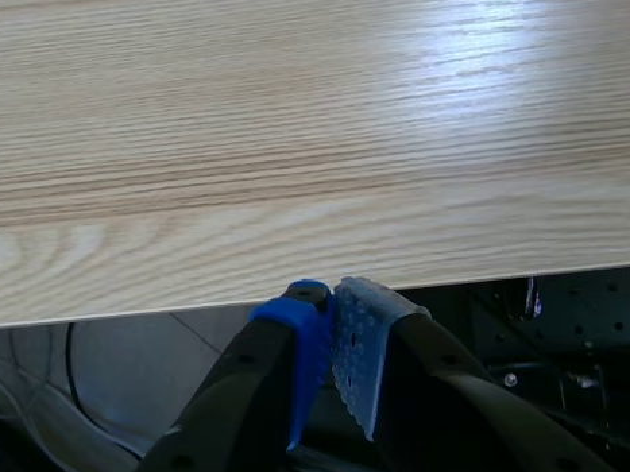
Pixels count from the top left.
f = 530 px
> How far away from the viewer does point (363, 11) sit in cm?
around 20.7 centimetres
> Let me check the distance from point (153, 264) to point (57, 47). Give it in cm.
around 9.3 centimetres
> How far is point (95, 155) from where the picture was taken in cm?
around 19.7 centimetres
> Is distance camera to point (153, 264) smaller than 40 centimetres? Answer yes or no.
yes
